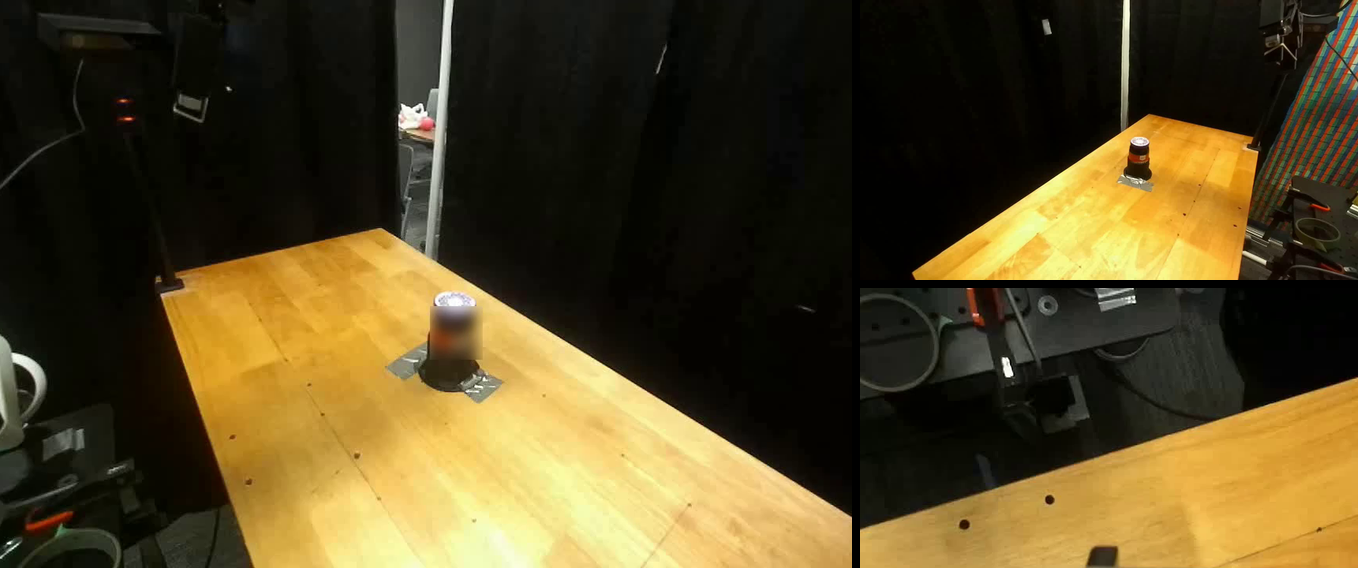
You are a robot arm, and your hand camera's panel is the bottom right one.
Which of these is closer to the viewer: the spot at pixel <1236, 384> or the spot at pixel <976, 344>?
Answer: The spot at pixel <976, 344>
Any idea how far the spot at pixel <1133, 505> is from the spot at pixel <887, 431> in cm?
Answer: 86.3 cm
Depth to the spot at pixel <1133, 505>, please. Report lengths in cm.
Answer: 56.9 cm
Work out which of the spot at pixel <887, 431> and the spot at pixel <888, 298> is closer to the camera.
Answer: The spot at pixel <888, 298>
